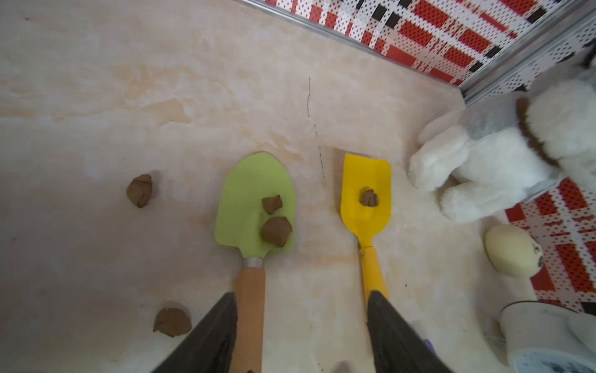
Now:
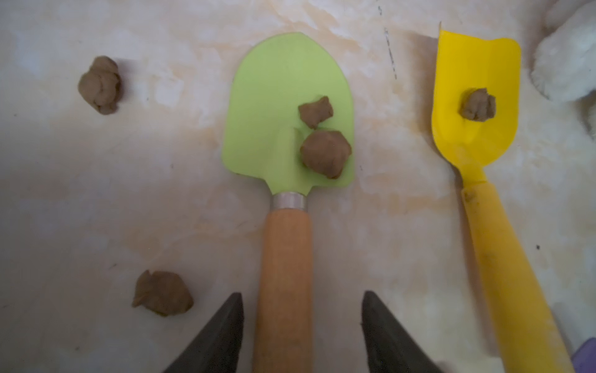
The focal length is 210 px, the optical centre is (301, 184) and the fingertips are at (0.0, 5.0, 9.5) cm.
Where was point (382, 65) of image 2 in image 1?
[316, 169]
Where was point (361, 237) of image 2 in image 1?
[297, 283]
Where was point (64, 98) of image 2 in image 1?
[115, 196]
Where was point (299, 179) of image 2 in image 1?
[260, 248]
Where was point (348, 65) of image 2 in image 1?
[294, 170]
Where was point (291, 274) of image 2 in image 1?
[253, 306]
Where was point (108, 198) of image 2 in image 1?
[139, 261]
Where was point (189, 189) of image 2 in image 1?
[190, 254]
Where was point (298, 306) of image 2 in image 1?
[257, 322]
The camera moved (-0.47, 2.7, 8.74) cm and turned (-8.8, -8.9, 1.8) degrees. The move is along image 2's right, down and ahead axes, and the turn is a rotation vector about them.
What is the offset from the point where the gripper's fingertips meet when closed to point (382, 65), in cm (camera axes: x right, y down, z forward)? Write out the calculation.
Match in image 1: (316, 169)
Lens distortion: small, but non-square pixels can throw off triangulation
Estimated depth ≈ 15.4 cm
Right of the camera ≈ 6.0 cm
Down from the camera ≈ -8.2 cm
Offset = (right, down, depth) − fingertips = (6.0, -8.2, 15.4) − (0.0, 5.0, 9.5) = (6.0, -13.2, 5.9) cm
Between the fingers? no
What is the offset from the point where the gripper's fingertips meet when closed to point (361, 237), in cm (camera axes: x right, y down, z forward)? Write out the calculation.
Match in image 1: (297, 283)
Lens distortion: small
With the camera's turn undone = (297, 283) rotated by (8.8, 8.9, -1.8) degrees = (332, 246)
Shift in x = 332 − 361 = -29 px
Pixels from centre = 332 − 301 = 31 px
Depth = (focal length × move right − pixels from centre × move ahead) / shift = (210 × (-0.47) − 31 × 8.74) / (-29) = (-98.7 − 270.94) / (-29) = -369.64 / (-29) = 12.7 cm
Right of the camera = (x − centre x) × depth / focal length = (361 − 301) × 12.7 / 210 = 3.6 cm
Down from the camera = (y − centre y) × depth / focal length = (237 − 184) × 12.7 / 210 = 3.2 cm
Offset = (right, down, depth) − fingertips = (3.6, 3.2, 12.7) − (0.0, 5.0, 9.5) = (3.6, -1.8, 3.2) cm
Between the fingers? no
